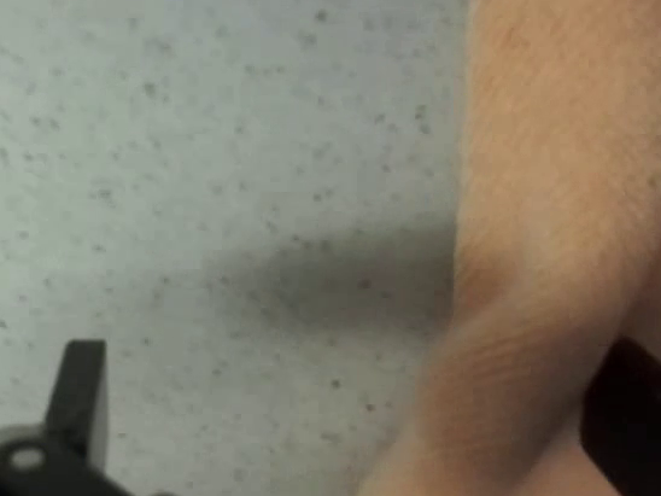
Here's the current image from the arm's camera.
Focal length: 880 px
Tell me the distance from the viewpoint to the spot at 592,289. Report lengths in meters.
0.159 meters
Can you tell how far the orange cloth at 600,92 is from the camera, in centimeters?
15.2 centimeters
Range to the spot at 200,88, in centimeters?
17.1 centimeters
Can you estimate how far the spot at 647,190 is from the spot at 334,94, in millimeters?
56 millimeters
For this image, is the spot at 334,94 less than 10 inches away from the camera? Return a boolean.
true
